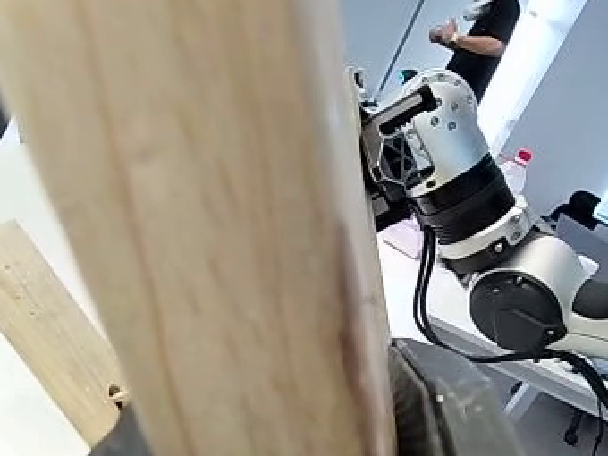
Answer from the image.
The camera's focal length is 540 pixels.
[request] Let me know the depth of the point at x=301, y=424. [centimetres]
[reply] I'd estimate 5 centimetres.
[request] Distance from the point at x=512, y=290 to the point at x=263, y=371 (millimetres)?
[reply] About 338 millimetres apart.
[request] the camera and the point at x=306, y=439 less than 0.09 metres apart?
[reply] Yes
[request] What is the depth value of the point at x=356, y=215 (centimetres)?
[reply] It's roughly 7 centimetres from the lens.
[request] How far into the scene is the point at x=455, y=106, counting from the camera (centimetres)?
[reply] Looks like 35 centimetres.
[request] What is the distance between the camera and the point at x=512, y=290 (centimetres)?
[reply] Around 36 centimetres.
